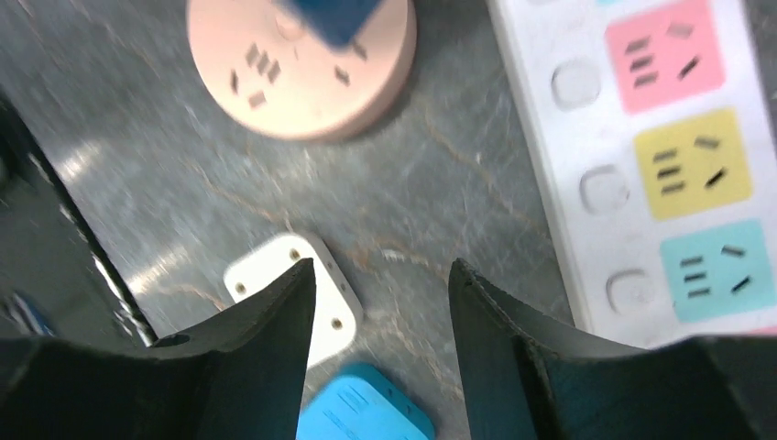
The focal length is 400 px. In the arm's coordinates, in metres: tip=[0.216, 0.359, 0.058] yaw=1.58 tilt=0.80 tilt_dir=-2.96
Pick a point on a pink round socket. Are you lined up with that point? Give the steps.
Pink round socket: pixel (300, 91)
Where the gripper would land, going straight down: (401, 244)
Offset right in the picture ≈ -0.039 m
Offset up in the picture ≈ 0.070 m
Picture right, in the arm's axes = (cos(yaw), sin(yaw)) = (cos(1.58), sin(1.58)) = (-0.009, 1.000)
Picture up, in the arm's axes = (-sin(yaw), cos(yaw)) = (-1.000, -0.009)
Move = offset right * picture right + offset up * picture up = -0.039 * (-0.009, 1.000) + 0.070 * (-1.000, -0.009) = (-0.070, -0.040) m
Target = tip + move = (0.216, 0.359) + (-0.070, -0.040) = (0.146, 0.319) m
Length of the move = sqrt((-0.070)^2 + (-0.040)^2) = 0.081 m
Lined up (within 0.02 m)? 0.081 >= 0.02, so no
